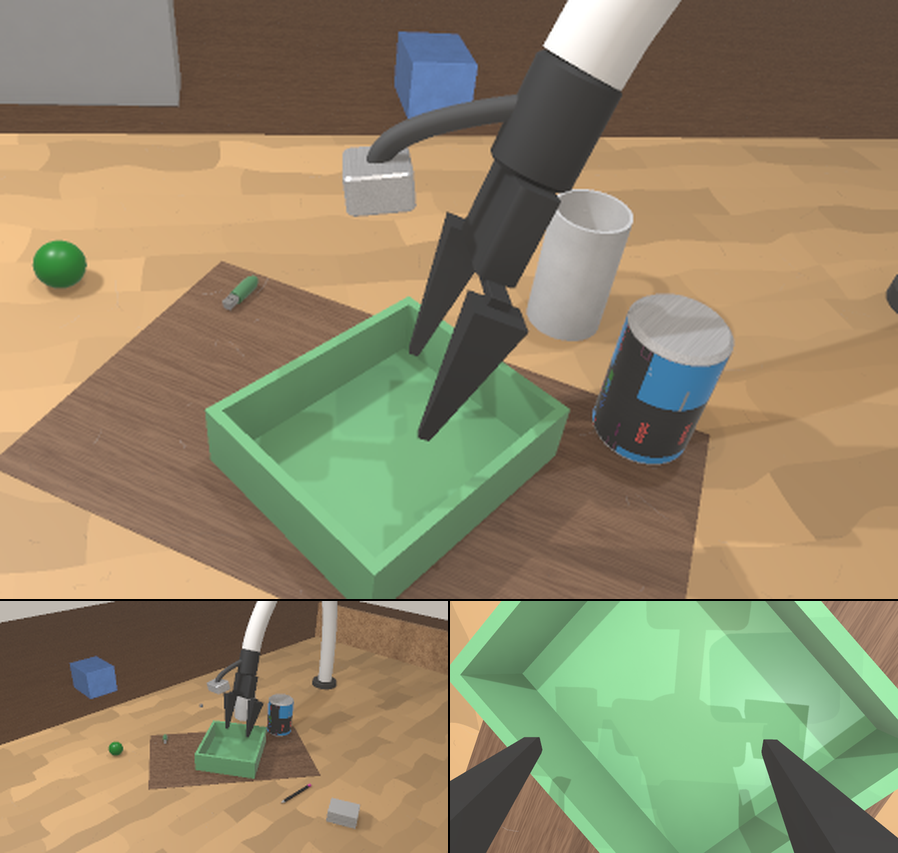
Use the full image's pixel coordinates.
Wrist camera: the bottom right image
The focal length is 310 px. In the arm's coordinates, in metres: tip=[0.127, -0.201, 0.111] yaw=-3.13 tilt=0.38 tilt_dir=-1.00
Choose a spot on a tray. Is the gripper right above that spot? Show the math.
Tray: at (685, 707)
Spot straight below the gripper: (682, 719)
Offset right in the picture ≈ 0.001 m
Offset up in the picture ≈ 0.008 m
Picture right, in the arm's axes = (cos(yaw), sin(yaw)) = (cos(-3.13), sin(-3.13)) = (-1.000, -0.012)
Picture up, in the arm's axes = (-sin(yaw), cos(yaw)) = (0.012, -1.000)
Move = offset right × picture right + offset up × picture up = 0.001 × (-1.000, -0.012) + 0.008 × (0.012, -1.000) = (-0.001, -0.008) m
New position = tip + move = (0.127, -0.201) + (-0.001, -0.008) = (0.126, -0.209) m
Distance to move = √((-0.001)² + (-0.008)²) = 0.008 m
Lined up (within 0.02 m)? 0.008 < 0.02, so yes
